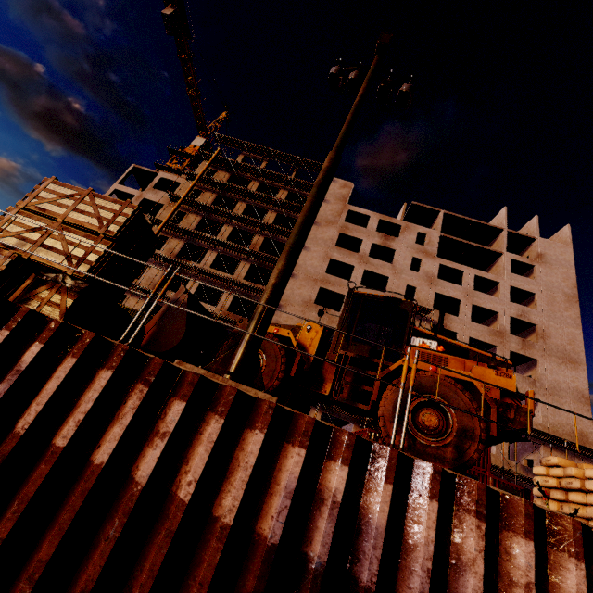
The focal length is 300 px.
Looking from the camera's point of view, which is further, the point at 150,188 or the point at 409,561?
the point at 150,188

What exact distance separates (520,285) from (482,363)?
1329 inches

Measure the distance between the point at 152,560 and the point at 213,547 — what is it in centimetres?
57

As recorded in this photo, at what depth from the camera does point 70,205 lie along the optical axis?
6008 millimetres

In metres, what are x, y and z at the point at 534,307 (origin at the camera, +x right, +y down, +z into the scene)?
(26.70, 1.20, 33.31)

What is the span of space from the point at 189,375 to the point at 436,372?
5.06 meters

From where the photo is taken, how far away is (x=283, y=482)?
322 centimetres

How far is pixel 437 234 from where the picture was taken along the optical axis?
3619 centimetres

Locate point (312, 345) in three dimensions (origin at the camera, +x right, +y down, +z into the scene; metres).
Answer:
(0.43, 1.29, 7.87)

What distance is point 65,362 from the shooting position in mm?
3656

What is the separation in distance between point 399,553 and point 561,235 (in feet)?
165

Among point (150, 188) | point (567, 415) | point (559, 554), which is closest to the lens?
point (559, 554)

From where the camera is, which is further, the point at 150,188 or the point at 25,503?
the point at 150,188

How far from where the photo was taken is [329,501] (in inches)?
124

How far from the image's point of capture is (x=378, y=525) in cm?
307

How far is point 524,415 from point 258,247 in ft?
99.7

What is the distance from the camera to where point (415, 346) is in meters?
7.59

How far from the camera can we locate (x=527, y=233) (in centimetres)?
3947

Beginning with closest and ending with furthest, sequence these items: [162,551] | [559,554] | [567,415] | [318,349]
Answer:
[162,551] → [559,554] → [318,349] → [567,415]

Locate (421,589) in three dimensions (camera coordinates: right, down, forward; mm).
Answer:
(1199, 2822, 2854)

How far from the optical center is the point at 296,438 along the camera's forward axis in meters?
3.44

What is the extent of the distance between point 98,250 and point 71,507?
4151 millimetres
